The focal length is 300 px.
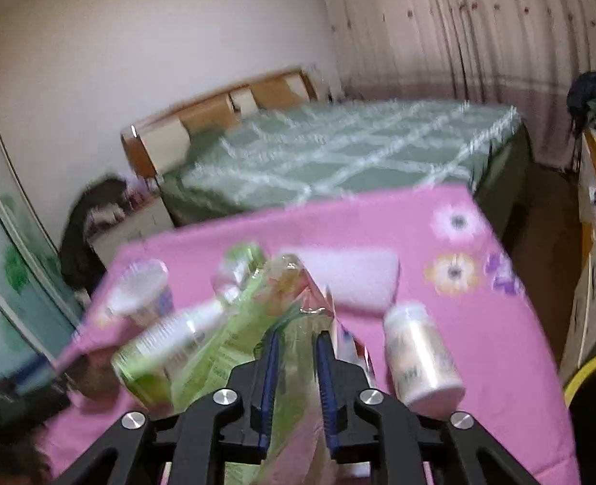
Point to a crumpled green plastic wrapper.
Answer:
(245, 319)

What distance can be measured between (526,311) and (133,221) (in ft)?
6.632

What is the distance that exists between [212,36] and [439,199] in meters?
2.664

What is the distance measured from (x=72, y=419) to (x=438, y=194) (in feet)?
1.886

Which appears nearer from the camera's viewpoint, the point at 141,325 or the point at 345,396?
the point at 345,396

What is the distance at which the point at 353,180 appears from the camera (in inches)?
38.62

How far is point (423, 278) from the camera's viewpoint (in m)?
0.292

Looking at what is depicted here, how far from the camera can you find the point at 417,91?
2.587 meters

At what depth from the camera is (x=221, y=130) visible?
6.719ft

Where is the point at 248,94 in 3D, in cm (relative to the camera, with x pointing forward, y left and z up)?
(241.2, 43.7, 134.5)

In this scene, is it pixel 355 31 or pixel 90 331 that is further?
pixel 355 31

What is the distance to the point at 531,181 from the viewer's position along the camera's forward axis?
1841mm

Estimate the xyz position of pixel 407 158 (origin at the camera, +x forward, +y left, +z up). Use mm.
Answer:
(1032, -411, 320)

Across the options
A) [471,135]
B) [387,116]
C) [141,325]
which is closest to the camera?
[141,325]

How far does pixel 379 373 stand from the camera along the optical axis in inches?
8.62

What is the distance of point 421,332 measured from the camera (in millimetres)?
191

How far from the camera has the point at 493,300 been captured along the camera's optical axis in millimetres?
237

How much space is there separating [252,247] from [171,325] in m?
0.134

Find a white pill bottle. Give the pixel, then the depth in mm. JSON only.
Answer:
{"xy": [418, 358], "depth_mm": 174}
